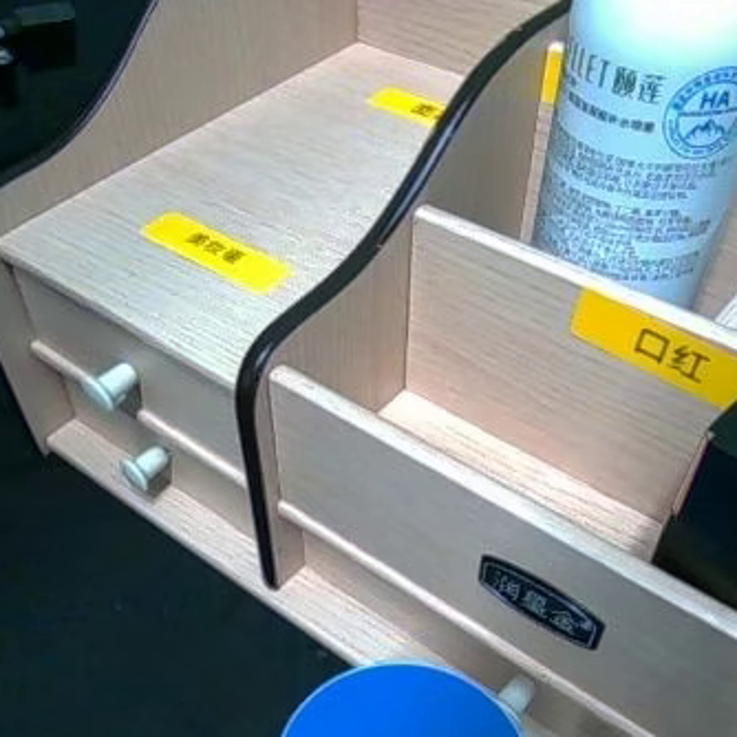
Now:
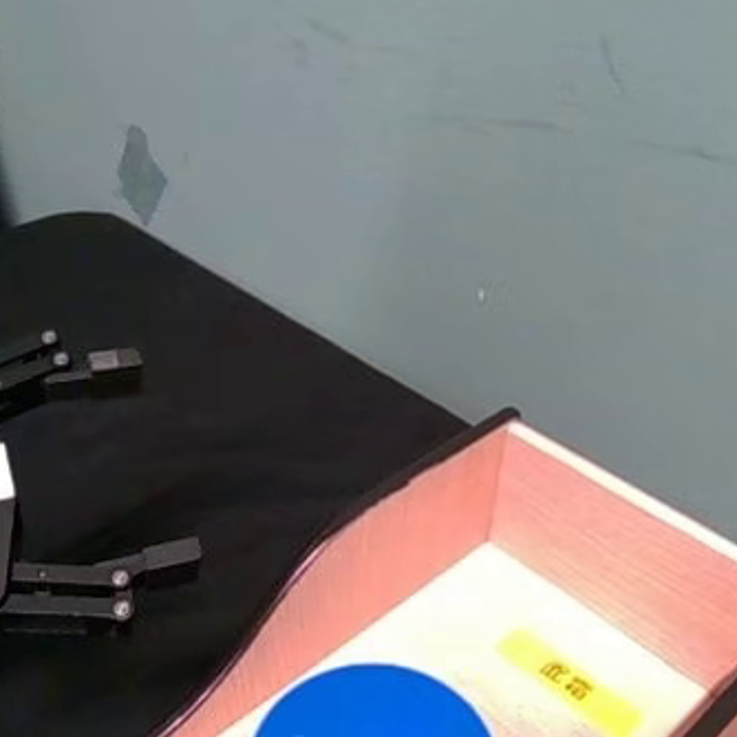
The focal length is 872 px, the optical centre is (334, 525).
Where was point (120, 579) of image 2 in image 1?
out of view
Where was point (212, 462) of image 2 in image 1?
hidden
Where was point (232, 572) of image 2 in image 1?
hidden
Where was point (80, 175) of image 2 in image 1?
out of view
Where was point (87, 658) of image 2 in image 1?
out of view
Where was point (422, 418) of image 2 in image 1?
hidden
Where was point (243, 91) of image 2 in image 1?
out of view
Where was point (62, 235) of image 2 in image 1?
out of view
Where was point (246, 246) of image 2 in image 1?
out of view
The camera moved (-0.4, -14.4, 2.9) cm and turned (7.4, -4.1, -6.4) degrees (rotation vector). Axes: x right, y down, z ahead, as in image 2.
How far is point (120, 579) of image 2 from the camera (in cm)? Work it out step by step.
Same point in image 1: out of view, so can't triangulate
Estimated depth ≈ 26.5 cm
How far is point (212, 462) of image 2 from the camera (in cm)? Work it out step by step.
Same point in image 1: hidden, so can't triangulate
Estimated depth ≈ 48.9 cm
